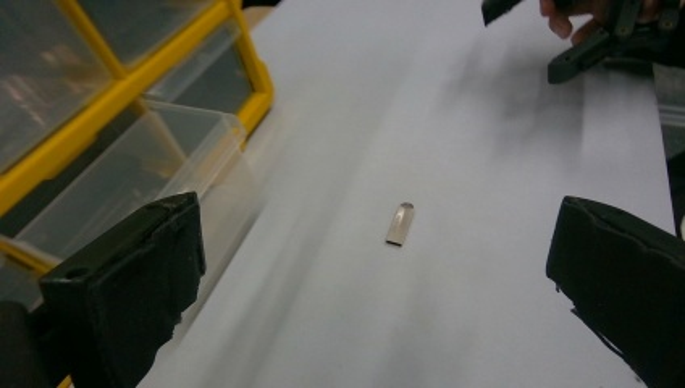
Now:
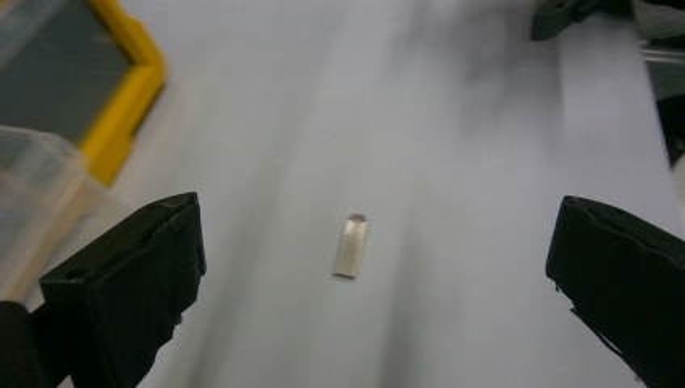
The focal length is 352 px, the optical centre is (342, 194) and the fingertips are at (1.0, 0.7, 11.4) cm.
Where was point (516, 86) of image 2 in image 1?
[543, 122]
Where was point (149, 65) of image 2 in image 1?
[264, 93]
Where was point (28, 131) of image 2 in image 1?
[218, 112]
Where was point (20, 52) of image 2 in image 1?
[198, 76]
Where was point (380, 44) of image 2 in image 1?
[436, 88]
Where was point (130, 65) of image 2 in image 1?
[252, 92]
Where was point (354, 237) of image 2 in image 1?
[403, 218]
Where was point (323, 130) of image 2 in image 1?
[386, 145]
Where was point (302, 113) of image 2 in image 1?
[371, 133]
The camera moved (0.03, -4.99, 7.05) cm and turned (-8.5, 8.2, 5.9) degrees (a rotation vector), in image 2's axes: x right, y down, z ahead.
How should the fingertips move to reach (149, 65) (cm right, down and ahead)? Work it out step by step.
Match in image 1: (264, 93)
Lens distortion: small
With the camera's turn undone = (264, 93) rotated by (8.5, -8.2, -5.9) degrees = (189, 40)
Shift in x = 189 − 149 = 40 px
Pixels from centre = 189 − 342 = -153 px
Depth = (focal length × move right − pixels from centre × move ahead) ÷ shift = (352 × 0.03 − (-153) × 7.05) ÷ 40 = (10.56 − (-1078.65)) ÷ 40 = 1089.21 ÷ 40 = 27.2 cm
Right of the camera ≈ -15.1 cm
Down from the camera ≈ -10.1 cm
From the fingertips = (right, down, depth) − fingertips = (-15.1, -10.1, 27.2) − (1.0, 0.7, 11.4) = (-16.1, -10.8, 15.8) cm
Is that point where the fingertips would close? no
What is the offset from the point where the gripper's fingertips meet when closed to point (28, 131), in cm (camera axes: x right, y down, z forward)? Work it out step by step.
Match in image 1: (218, 112)
Lens distortion: small
With the camera's turn undone = (218, 112) rotated by (8.5, -8.2, -5.9) degrees = (139, 65)
Shift in x = 139 − 28 = 111 px
Pixels from centre = 139 − 342 = -203 px
Depth = (focal length × move right − pixels from centre × move ahead) ÷ shift = (352 × 0.03 − (-203) × 7.05) ÷ 111 = (10.56 − (-1431.15)) ÷ 111 = 1441.71 ÷ 111 = 13.0 cm
Right of the camera = (x − centre x) × depth ÷ focal length = (28 − 342) × 13.0 ÷ 352 = -11.6 cm
Down from the camera = (y − centre y) × depth ÷ focal length = (131 − 194) × 13.0 ÷ 352 = -2.3 cm
From the fingertips = (right, down, depth) − fingertips = (-11.6, -2.3, 13.0) − (1.0, 0.7, 11.4) = (-12.6, -3.0, 1.6) cm
Is that point where the fingertips would close? no
